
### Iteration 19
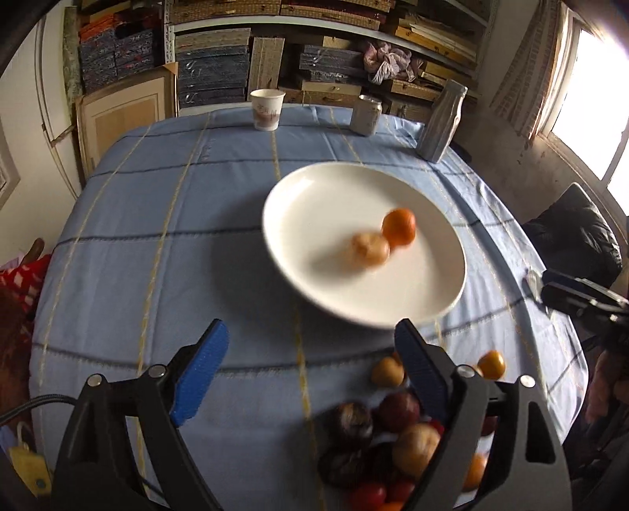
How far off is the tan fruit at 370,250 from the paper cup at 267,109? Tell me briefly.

376 mm


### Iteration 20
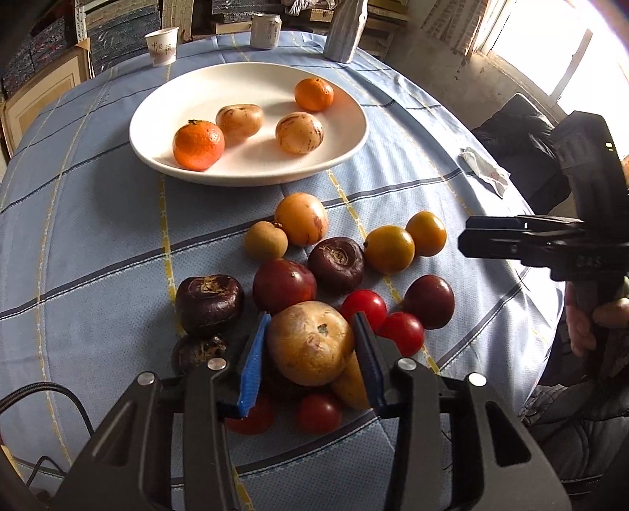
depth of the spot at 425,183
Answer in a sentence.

Its depth is about 252 mm.

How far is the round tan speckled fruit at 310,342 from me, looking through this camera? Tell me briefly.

Around 98 mm.

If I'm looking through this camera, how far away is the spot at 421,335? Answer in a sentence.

Its depth is about 141 mm.

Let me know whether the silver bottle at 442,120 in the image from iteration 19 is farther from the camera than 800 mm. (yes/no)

no

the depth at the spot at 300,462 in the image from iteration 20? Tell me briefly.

Somewhere near 109 mm.


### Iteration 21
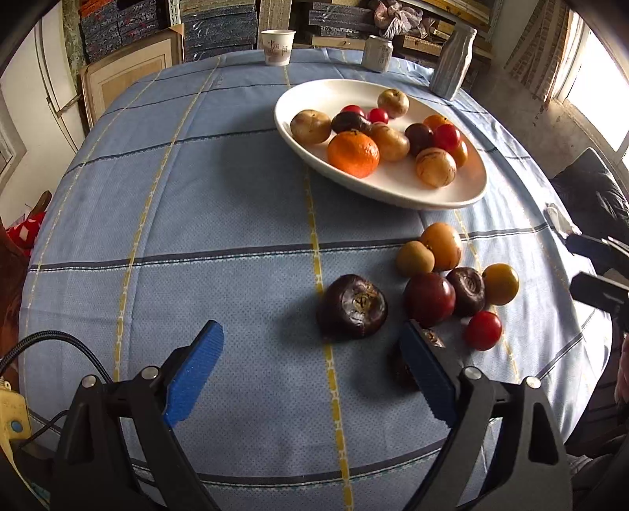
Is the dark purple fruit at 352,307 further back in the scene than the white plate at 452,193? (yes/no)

no

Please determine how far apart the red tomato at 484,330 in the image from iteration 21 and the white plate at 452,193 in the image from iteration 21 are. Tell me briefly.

Approximately 149 mm.

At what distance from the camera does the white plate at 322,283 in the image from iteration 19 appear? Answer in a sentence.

The white plate at 322,283 in the image from iteration 19 sits about 244 mm away.


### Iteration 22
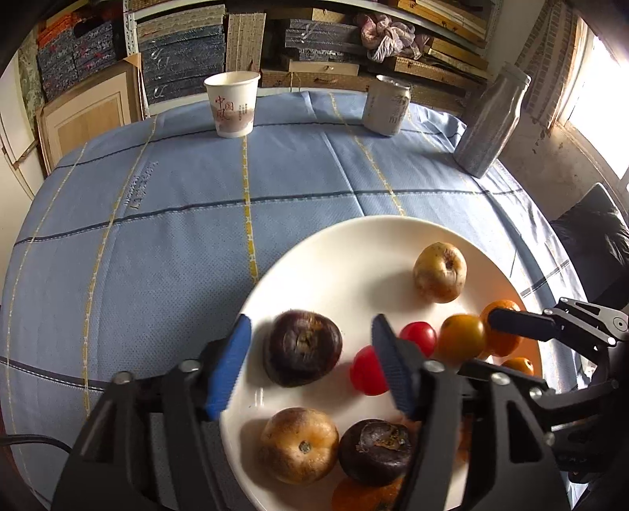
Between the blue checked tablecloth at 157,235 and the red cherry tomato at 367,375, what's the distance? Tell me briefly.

About 206 mm.

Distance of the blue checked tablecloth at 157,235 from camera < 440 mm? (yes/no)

yes

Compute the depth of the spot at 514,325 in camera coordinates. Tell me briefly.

Somewhere near 121 mm.

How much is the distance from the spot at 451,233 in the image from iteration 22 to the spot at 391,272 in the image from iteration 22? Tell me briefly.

Somewhere around 68 mm.

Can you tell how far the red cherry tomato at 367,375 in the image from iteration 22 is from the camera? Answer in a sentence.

It's 120 mm away.

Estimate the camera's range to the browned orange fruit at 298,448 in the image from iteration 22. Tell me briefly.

About 88 mm.

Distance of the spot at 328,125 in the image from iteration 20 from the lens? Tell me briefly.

Roughly 250 mm from the viewpoint.

